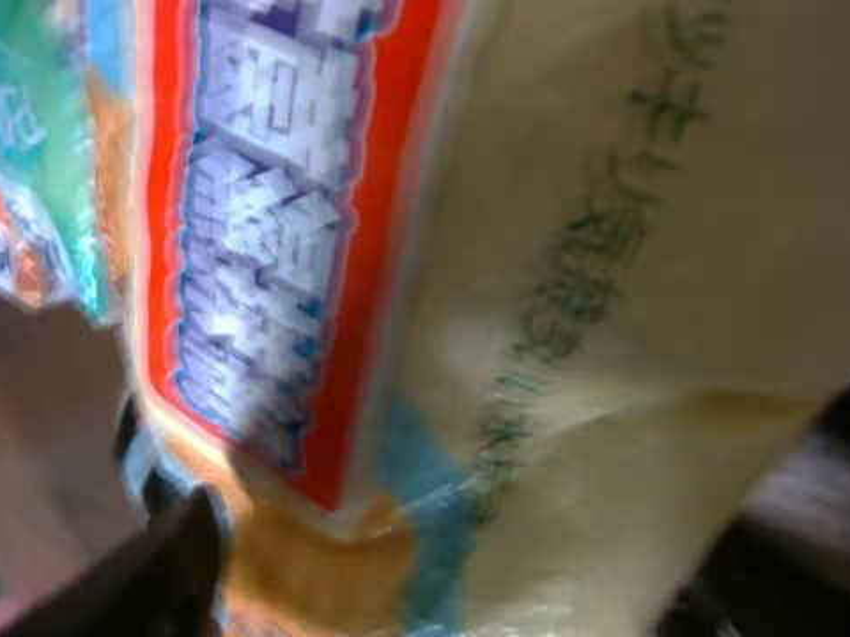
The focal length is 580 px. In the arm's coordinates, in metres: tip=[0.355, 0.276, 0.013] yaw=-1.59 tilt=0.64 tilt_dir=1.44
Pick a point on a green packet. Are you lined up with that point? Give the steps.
Green packet: at (27, 32)
Going straight down, the gripper lands at: (413, 526)
Error right in the picture ≈ -0.083 m
Error up in the picture ≈ 0.078 m
Picture right, in the arm's axes = (cos(yaw), sin(yaw)) = (cos(-1.59), sin(-1.59)) = (-0.019, -1.000)
Picture up, in the arm's axes = (-sin(yaw), cos(yaw)) = (1.000, -0.019)
Move = error right * picture right + error up * picture up = -0.083 * (-0.019, -1.000) + 0.078 * (1.000, -0.019) = (0.080, 0.082) m
New position = tip + move = (0.355, 0.276) + (0.080, 0.082) = (0.435, 0.358) m
Distance to move = sqrt(0.080^2 + 0.082^2) = 0.115 m
Lined up (within 0.02 m)? 0.115 >= 0.02, so no
